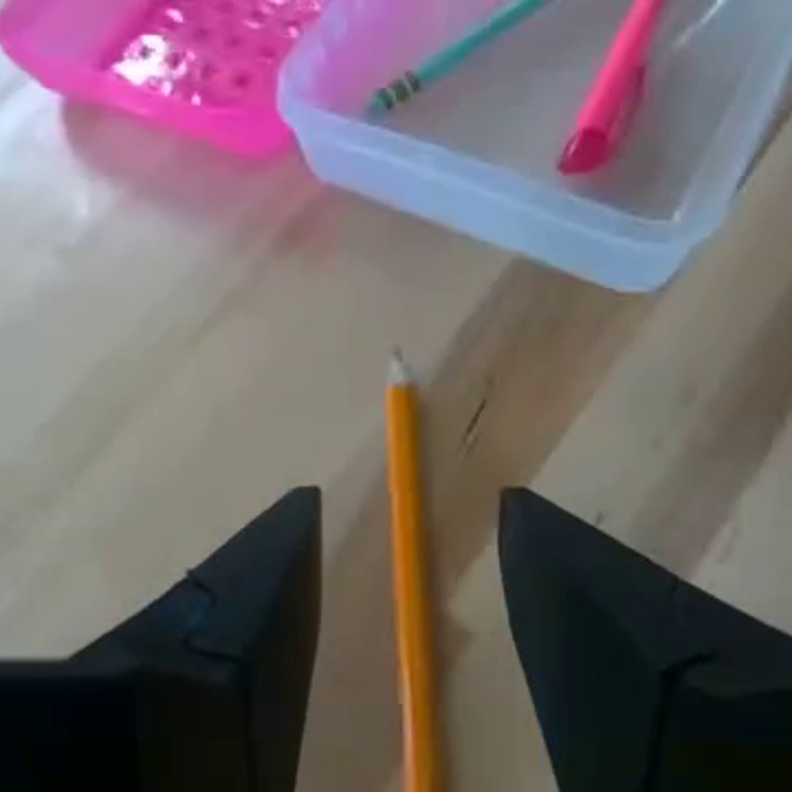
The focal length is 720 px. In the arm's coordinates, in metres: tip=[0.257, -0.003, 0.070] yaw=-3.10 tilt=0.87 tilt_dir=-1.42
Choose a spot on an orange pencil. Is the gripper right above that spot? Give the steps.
Orange pencil: at (408, 548)
Spot straight below the gripper: (436, 634)
Offset right in the image: about -0.006 m
Offset up in the image: about 0.021 m
Image right, in the arm's axes = (cos(yaw), sin(yaw)) = (cos(-3.10), sin(-3.10)) = (-0.999, -0.042)
Image up, in the arm's axes = (-sin(yaw), cos(yaw)) = (0.042, -0.999)
Move = offset right * image right + offset up * image up = -0.006 * (-0.999, -0.042) + 0.021 * (0.042, -0.999) = (0.007, -0.021) m
Target = tip + move = (0.257, -0.003) + (0.007, -0.021) = (0.264, -0.024) m
Distance to move = sqrt(0.007^2 + (-0.021)^2) = 0.022 m
Lined up (within 0.02 m)? 0.022 >= 0.02, so no
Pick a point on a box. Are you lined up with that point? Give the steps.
Box: at (548, 133)
Spot straight below the gripper: (436, 634)
Offset right in the image: about 0.049 m
Offset up in the image: about 0.164 m
Image right, in the arm's axes = (cos(yaw), sin(yaw)) = (cos(-3.10), sin(-3.10)) = (-0.999, -0.042)
Image up, in the arm's axes = (-sin(yaw), cos(yaw)) = (0.042, -0.999)
Move = offset right * image right + offset up * image up = 0.049 * (-0.999, -0.042) + 0.164 * (0.042, -0.999) = (-0.042, -0.166) m
Target = tip + move = (0.257, -0.003) + (-0.042, -0.166) = (0.215, -0.169) m
Distance to move = sqrt((-0.042)^2 + (-0.166)^2) = 0.171 m
Lined up (within 0.02 m)? 0.171 >= 0.02, so no
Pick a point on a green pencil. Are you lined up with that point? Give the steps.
Green pencil: at (449, 51)
Spot straight below the gripper: (436, 634)
Offset right in the image: about 0.017 m
Offset up in the image: about 0.203 m
Image right, in the arm's axes = (cos(yaw), sin(yaw)) = (cos(-3.10), sin(-3.10)) = (-0.999, -0.042)
Image up, in the arm's axes = (-sin(yaw), cos(yaw)) = (0.042, -0.999)
Move = offset right * image right + offset up * image up = 0.017 * (-0.999, -0.042) + 0.203 * (0.042, -0.999) = (-0.008, -0.204) m
Target = tip + move = (0.257, -0.003) + (-0.008, -0.204) = (0.249, -0.207) m
Distance to move = sqrt((-0.008)^2 + (-0.204)^2) = 0.204 m
Lined up (within 0.02 m)? 0.204 >= 0.02, so no
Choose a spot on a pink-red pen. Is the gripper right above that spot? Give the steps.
Pink-red pen: at (612, 89)
Spot straight below the gripper: (436, 634)
Offset right in the image: about 0.069 m
Offset up in the image: about 0.170 m
Image right, in the arm's axes = (cos(yaw), sin(yaw)) = (cos(-3.10), sin(-3.10)) = (-0.999, -0.042)
Image up, in the arm's axes = (-sin(yaw), cos(yaw)) = (0.042, -0.999)
Move = offset right * image right + offset up * image up = 0.069 * (-0.999, -0.042) + 0.170 * (0.042, -0.999) = (-0.062, -0.173) m
Target = tip + move = (0.257, -0.003) + (-0.062, -0.173) = (0.195, -0.176) m
Distance to move = sqrt((-0.062)^2 + (-0.173)^2) = 0.184 m
Lined up (within 0.02 m)? 0.184 >= 0.02, so no
